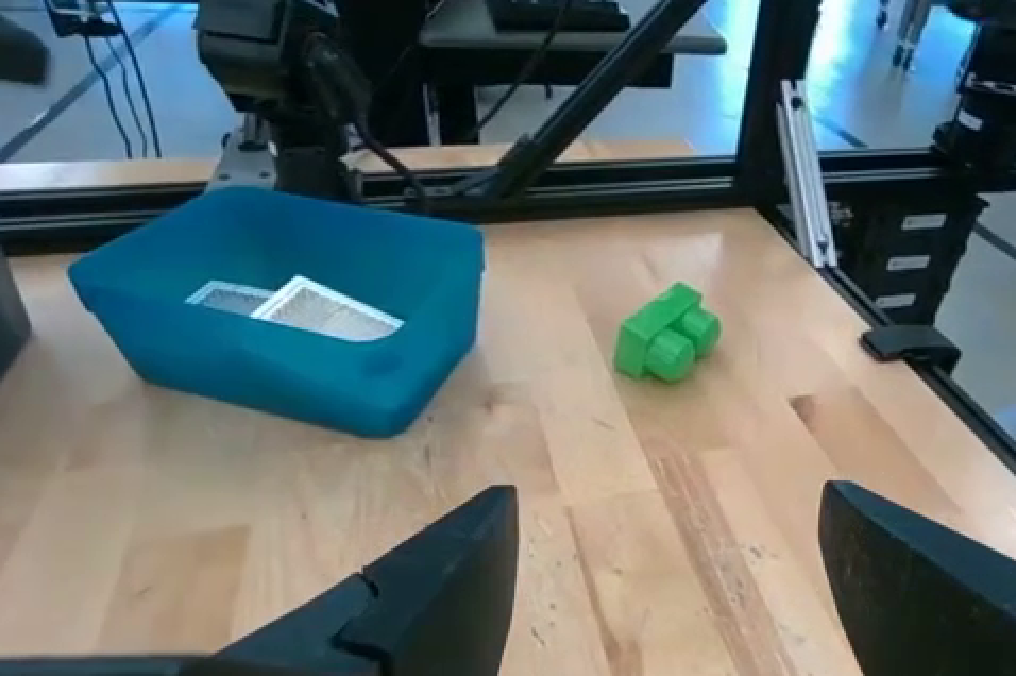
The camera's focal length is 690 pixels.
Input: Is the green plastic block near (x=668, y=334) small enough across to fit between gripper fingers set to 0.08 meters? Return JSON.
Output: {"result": true}
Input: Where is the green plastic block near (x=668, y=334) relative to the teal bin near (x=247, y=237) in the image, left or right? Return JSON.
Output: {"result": "right"}
